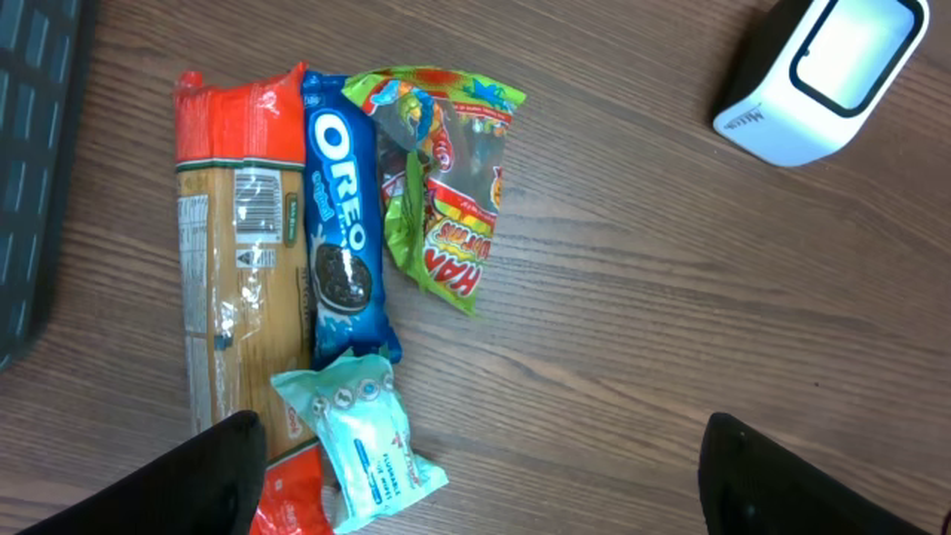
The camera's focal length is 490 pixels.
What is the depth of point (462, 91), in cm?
31.8
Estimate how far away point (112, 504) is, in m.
0.061
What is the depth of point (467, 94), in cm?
32.2
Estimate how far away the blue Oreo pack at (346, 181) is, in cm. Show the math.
Actual size ≈ 17.9 cm
Edges: (341, 76), (356, 353)
Size in pixels = √((356 − 341)² + (353 − 76)²) = 277 px
Distance = focal length × actual size / size in pixels = 490 × 17.9 / 277 = 31.7 cm
